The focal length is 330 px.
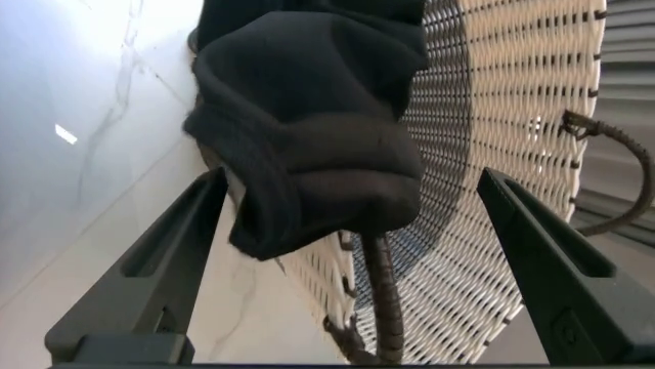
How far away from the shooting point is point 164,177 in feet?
1.747

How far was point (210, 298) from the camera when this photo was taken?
0.641 m

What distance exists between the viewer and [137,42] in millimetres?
457

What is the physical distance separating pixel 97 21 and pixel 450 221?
0.550 m

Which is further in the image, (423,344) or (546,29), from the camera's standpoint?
(423,344)

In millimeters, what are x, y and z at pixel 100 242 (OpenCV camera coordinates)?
(-355, 91, 514)

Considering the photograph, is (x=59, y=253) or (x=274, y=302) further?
(x=274, y=302)

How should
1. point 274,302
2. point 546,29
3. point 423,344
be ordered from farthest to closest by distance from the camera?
point 274,302, point 423,344, point 546,29

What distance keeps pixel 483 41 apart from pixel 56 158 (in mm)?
571

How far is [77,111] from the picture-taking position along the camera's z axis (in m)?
0.447

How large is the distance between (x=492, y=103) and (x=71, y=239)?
2.034ft

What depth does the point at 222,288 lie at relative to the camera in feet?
2.123

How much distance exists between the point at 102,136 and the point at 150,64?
12.6cm

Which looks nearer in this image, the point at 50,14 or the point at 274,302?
the point at 50,14

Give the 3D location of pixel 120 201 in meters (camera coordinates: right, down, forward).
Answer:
(-0.321, 0.026, 0.510)

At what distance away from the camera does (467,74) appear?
0.402 m

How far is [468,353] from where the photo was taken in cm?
37.6

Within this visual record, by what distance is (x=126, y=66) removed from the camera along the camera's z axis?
1.505 ft

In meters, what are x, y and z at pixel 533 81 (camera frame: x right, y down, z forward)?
(0.222, -0.110, 0.350)

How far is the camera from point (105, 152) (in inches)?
18.86

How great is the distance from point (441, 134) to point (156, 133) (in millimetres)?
426

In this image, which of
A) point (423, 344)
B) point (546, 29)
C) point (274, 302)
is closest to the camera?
point (546, 29)

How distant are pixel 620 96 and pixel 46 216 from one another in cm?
108.9
